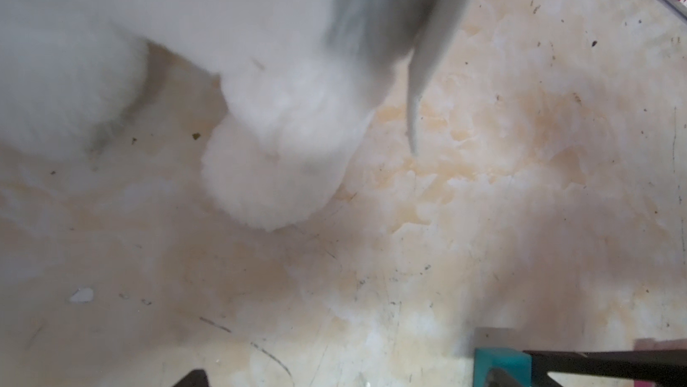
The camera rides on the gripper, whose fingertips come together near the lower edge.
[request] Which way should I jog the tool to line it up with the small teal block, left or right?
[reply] Right.
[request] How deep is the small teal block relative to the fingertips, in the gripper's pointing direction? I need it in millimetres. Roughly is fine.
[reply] Close to 48 mm.
